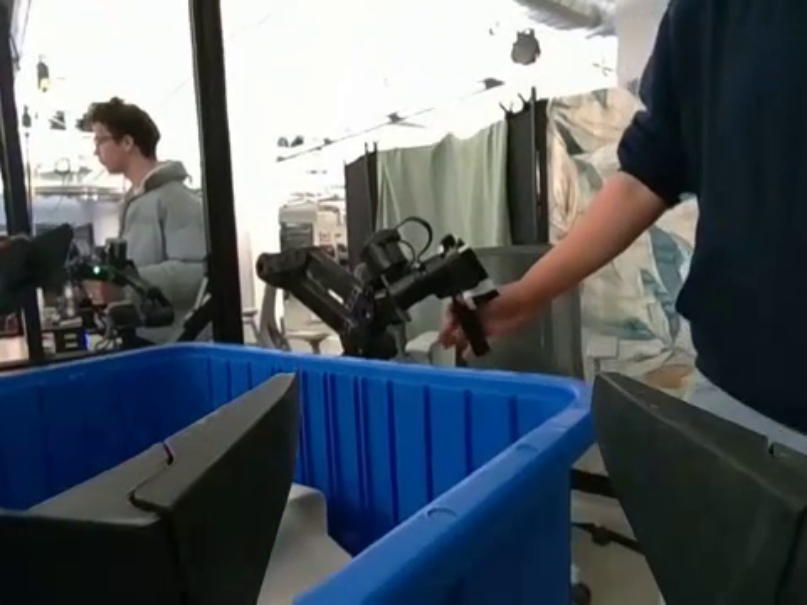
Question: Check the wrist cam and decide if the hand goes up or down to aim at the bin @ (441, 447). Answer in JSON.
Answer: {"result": "down"}

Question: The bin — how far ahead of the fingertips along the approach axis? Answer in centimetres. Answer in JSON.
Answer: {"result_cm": 21.4}

